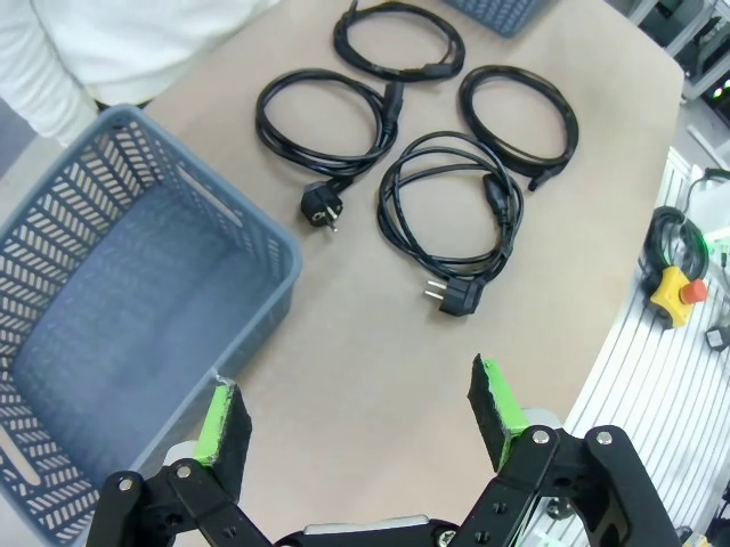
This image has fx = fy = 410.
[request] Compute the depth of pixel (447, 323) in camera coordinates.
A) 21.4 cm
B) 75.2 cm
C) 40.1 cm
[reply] C
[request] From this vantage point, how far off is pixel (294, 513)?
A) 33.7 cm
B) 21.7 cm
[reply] A
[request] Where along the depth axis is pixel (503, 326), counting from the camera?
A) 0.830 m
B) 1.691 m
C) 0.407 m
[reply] C
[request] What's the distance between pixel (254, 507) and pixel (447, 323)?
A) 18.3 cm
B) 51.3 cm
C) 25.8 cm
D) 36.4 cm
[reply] C
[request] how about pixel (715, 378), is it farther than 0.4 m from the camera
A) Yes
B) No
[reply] A
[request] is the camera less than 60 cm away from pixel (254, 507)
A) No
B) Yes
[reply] B
